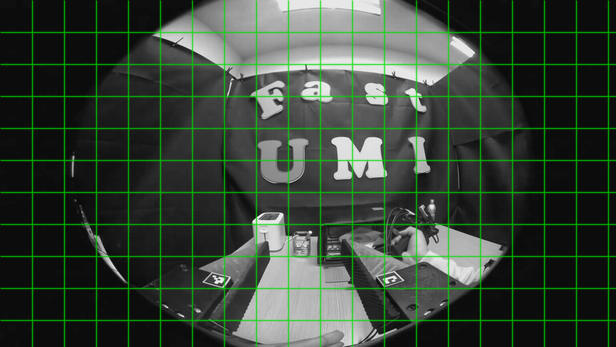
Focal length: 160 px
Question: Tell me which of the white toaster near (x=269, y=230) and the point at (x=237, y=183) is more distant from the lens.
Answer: point at (x=237, y=183)

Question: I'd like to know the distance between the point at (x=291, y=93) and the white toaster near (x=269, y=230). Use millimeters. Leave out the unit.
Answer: 949

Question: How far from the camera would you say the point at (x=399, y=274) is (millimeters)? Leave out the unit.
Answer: 61

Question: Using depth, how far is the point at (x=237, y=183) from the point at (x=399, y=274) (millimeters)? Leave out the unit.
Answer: 917

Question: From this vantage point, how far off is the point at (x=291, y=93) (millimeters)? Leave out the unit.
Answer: 911

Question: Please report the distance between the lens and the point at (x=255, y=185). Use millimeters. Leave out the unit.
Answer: 862

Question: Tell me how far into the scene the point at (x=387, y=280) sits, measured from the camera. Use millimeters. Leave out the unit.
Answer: 59

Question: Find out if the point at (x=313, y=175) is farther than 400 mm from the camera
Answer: Yes

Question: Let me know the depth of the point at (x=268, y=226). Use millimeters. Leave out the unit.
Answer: 558

